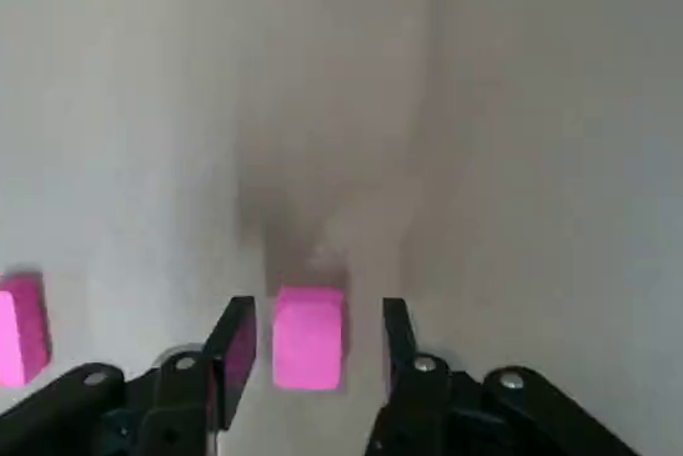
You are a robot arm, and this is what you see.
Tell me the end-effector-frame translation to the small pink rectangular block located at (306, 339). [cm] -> left 0.5, down 1.1, forward 0.9
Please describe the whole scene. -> Two black gripper fingers reach in from the bottom of the view over a plain, pale surface. A bright pink block sits between the fingers, and another pink block is partly visible at the left edge. Soft shadows fall across the surface.
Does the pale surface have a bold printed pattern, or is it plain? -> Plain, with soft shadows
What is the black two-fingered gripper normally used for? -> It is used to grasp and hold objects so they can be picked up or moved.
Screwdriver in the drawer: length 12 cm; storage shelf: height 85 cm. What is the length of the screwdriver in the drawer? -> The screwdriver in the drawer is 12 cm long.
